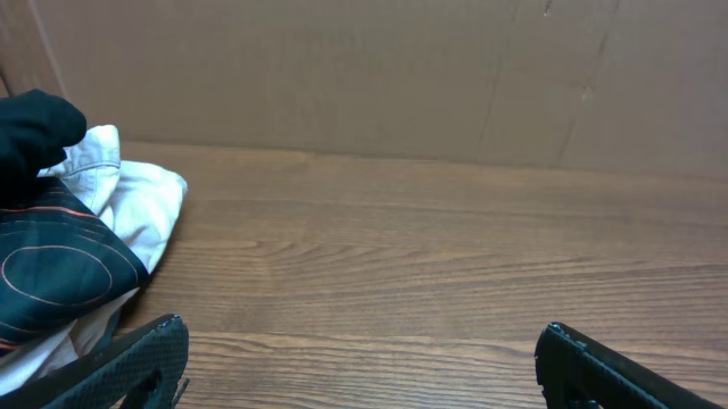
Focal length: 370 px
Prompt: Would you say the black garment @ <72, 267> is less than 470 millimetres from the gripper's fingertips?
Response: yep

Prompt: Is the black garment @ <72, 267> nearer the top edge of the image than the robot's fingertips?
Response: yep

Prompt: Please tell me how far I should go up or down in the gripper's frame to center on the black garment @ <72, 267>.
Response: 50 millimetres down

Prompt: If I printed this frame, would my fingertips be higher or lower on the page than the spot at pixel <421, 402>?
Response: higher

